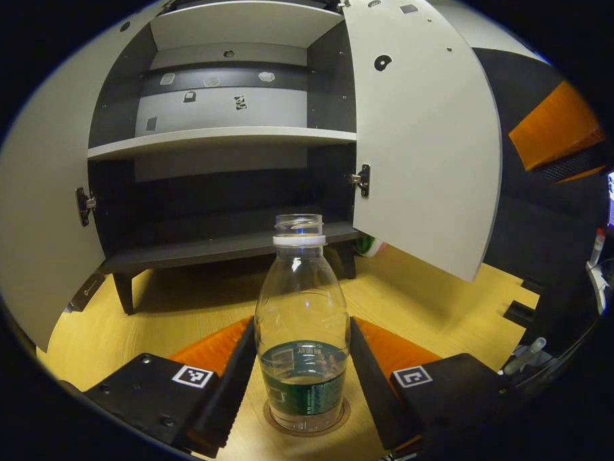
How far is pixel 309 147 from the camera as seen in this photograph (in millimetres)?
523

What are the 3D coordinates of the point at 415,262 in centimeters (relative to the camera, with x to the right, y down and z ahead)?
(27.8, 9.2, 49.8)

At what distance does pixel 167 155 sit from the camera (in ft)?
1.367

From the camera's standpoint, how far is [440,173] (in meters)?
0.210

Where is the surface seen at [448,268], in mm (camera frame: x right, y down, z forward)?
(172, 53, 216)

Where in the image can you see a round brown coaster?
(343, 418)

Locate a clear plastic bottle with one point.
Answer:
(302, 307)

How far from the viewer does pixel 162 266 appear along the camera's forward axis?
25.7 cm

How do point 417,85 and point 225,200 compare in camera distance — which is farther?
point 225,200

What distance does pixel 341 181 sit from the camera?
1.398ft

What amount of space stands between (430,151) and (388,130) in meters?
0.086

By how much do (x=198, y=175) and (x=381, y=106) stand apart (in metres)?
0.444

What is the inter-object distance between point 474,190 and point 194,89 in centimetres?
64.8

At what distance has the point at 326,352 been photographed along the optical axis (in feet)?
0.346

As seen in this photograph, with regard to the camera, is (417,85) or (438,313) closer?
(417,85)

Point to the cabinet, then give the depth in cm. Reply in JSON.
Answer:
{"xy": [210, 250], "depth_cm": 29.8}

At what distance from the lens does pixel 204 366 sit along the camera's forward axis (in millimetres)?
76

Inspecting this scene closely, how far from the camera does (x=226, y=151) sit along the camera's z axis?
47.9 cm

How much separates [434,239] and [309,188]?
0.408m
